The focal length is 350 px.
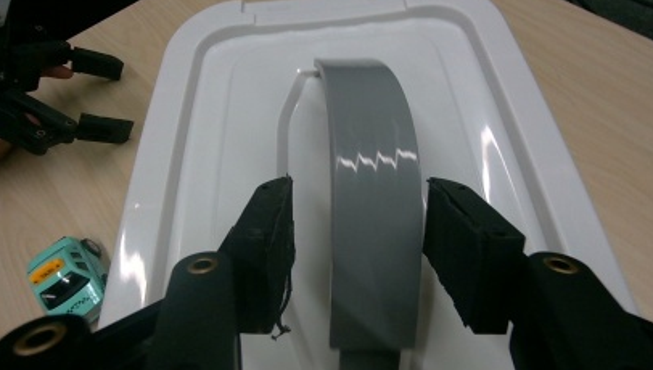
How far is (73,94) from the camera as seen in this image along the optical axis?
35.2cm

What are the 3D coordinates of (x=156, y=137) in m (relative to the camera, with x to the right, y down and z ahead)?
(-0.084, -0.023, 0.173)

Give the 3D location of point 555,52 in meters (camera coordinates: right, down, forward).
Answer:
(0.220, -0.127, 0.329)

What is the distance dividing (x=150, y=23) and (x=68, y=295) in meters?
0.303

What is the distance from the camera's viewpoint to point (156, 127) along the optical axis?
6.89 inches

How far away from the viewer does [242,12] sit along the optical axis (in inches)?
7.87

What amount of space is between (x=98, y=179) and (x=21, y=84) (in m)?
0.101

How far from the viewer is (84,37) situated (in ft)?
1.285

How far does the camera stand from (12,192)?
303 millimetres

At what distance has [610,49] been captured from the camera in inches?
12.82

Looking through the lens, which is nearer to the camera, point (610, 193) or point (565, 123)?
point (610, 193)

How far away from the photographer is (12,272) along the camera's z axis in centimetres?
26.8

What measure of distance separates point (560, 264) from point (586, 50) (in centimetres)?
35.9

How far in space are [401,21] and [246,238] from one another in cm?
16.8

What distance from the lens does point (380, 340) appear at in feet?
0.378

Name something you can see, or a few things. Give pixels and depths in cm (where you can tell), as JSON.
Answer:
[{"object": "toy car", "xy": [66, 279], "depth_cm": 23.4}, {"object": "lid", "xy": [488, 110]}, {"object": "handle", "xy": [369, 189]}]

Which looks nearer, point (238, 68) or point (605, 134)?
point (238, 68)

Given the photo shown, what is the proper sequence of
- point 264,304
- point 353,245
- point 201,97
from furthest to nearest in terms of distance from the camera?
point 201,97 > point 353,245 > point 264,304
